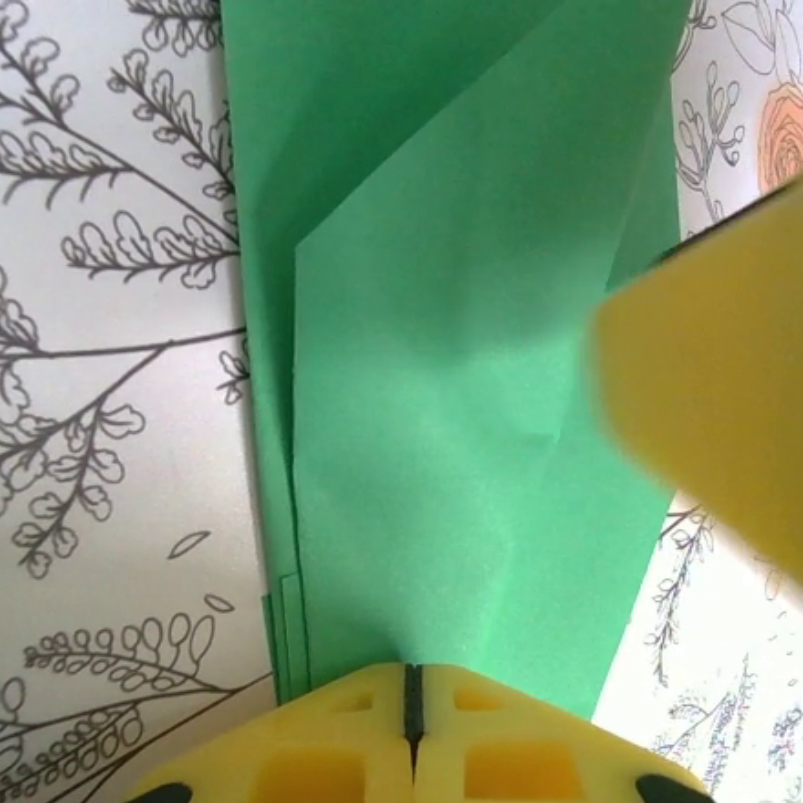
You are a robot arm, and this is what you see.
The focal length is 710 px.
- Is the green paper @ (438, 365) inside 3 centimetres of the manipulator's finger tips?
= no
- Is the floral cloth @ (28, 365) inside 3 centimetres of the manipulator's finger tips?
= no
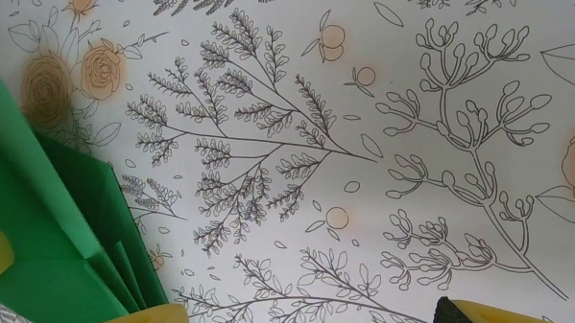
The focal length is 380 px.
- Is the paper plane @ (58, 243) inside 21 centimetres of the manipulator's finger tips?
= yes
